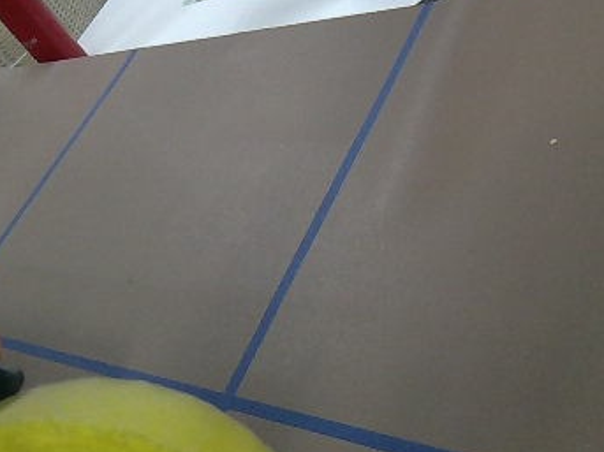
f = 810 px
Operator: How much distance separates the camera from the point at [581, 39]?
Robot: Looking through the camera, the point at [581, 39] is about 61.1 cm away.
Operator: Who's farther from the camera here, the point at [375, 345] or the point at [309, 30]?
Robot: Between the point at [375, 345] and the point at [309, 30], the object deeper in the scene is the point at [309, 30].
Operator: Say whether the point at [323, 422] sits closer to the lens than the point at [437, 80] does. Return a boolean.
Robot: true
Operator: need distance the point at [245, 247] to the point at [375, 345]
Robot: Straight-line distance, the point at [245, 247] to the point at [375, 345]: 16.7 cm.
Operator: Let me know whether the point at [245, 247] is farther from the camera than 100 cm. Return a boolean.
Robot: false
